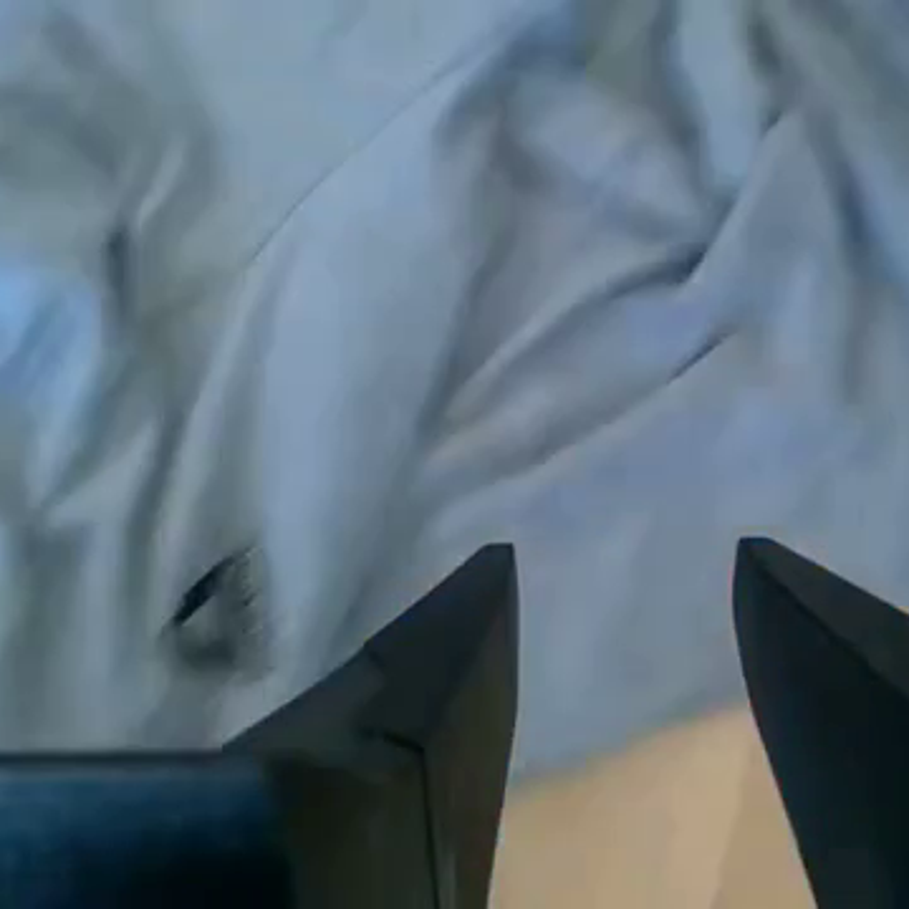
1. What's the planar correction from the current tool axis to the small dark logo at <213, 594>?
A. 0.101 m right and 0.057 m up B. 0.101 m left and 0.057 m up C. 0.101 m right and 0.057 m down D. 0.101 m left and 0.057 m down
D. 0.101 m left and 0.057 m down
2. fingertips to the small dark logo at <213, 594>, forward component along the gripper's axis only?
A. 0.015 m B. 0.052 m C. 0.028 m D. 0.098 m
D. 0.098 m
